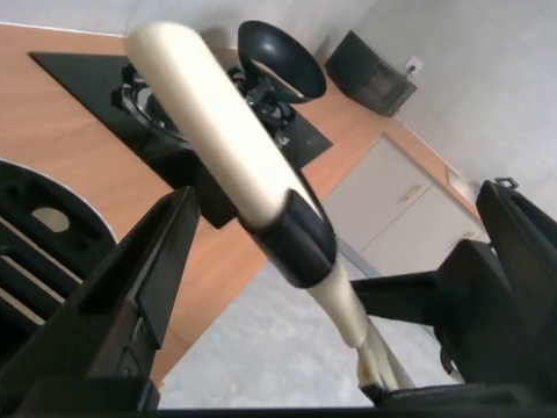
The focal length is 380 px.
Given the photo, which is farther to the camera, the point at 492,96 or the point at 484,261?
the point at 492,96

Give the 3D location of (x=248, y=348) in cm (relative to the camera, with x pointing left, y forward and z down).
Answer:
(11.0, 145.8, 53.8)

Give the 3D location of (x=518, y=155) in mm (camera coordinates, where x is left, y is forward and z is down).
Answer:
(-1218, 1810, -275)

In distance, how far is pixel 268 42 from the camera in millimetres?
1098

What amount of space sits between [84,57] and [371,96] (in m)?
1.334

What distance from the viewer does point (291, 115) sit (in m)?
1.006

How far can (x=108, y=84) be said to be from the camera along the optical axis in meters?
0.690

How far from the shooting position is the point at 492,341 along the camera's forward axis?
0.169 metres

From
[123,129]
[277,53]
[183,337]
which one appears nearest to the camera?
[183,337]

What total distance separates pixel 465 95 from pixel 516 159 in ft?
1.372

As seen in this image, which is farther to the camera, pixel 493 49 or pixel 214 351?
pixel 493 49

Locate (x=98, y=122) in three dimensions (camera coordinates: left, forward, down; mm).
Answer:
(274, 604, -132)

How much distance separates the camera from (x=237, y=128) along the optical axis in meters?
0.092

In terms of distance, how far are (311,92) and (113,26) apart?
499 mm

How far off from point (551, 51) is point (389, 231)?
1.125 metres

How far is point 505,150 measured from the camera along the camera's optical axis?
182.8 centimetres

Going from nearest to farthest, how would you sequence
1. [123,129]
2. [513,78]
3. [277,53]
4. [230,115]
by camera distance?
[230,115], [123,129], [277,53], [513,78]

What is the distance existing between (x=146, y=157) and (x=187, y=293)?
250 millimetres

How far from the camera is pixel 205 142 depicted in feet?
0.302

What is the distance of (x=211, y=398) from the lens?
1245 mm

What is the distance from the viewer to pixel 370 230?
71.62 inches

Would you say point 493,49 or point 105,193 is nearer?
point 105,193

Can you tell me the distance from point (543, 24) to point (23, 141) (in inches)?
80.73
